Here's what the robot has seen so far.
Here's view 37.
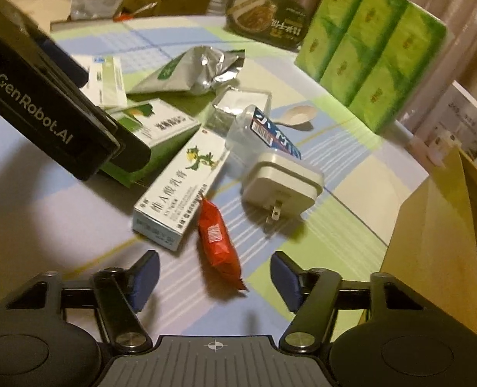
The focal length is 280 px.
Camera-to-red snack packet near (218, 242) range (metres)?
0.191
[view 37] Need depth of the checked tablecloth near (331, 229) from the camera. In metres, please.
0.297
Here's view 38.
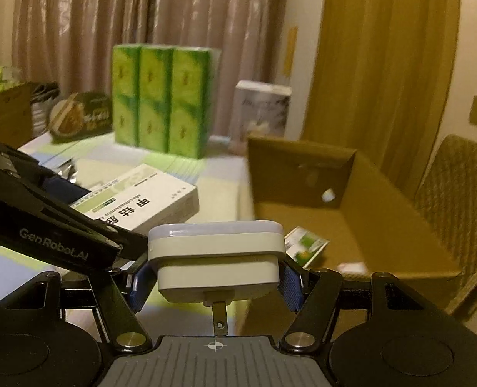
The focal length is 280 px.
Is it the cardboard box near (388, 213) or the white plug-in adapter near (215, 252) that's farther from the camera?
cardboard box
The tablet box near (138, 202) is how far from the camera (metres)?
0.206
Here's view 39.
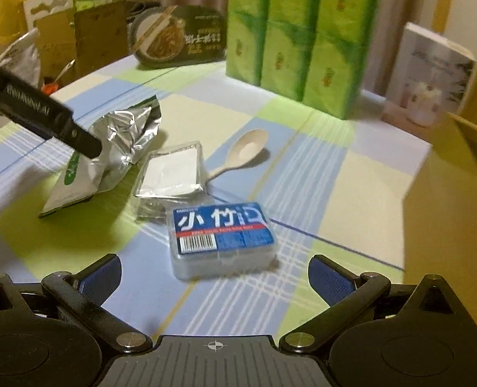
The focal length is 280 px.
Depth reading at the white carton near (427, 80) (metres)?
0.378
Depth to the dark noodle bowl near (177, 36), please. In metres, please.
0.506
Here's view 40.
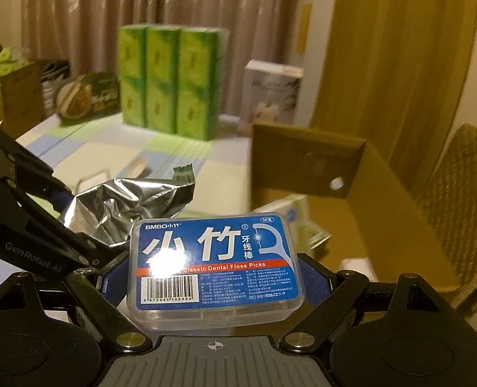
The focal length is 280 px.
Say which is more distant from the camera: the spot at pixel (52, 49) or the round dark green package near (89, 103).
spot at pixel (52, 49)
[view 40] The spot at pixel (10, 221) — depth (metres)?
0.097
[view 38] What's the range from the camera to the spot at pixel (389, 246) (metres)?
0.360
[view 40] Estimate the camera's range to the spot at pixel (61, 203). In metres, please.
0.195
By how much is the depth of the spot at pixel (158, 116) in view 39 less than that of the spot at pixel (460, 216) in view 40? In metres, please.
0.282
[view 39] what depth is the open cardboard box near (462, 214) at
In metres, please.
0.160
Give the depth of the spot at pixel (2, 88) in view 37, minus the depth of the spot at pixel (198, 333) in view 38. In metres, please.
-0.213
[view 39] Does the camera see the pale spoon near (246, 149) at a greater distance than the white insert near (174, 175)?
yes
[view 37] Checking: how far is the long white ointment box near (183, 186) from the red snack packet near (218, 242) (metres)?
0.058
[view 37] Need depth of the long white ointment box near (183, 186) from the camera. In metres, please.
0.223
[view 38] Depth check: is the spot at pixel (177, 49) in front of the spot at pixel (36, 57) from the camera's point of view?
yes
